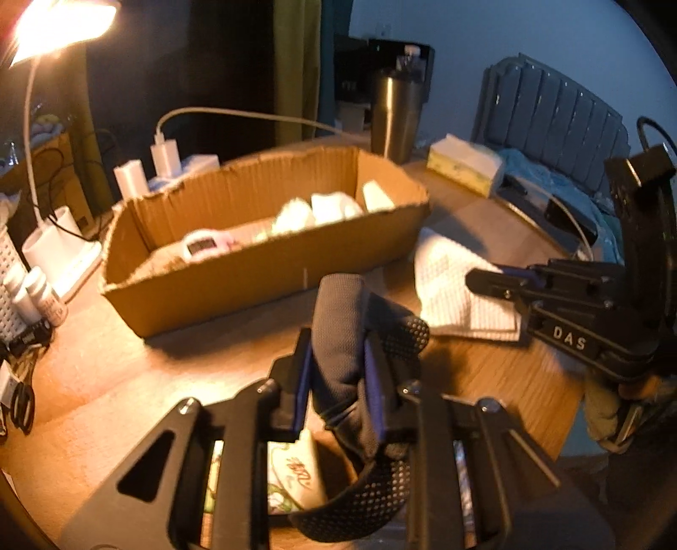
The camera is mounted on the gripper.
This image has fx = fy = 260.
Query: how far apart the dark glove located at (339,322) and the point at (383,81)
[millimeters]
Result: around 378mm
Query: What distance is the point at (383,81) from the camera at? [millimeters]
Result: around 310mm
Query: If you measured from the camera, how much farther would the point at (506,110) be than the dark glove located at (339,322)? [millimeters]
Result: around 1229mm
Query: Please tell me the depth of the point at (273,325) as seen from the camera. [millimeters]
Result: around 186mm
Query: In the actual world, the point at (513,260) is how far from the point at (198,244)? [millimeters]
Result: around 324mm
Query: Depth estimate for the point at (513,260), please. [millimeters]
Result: around 249mm
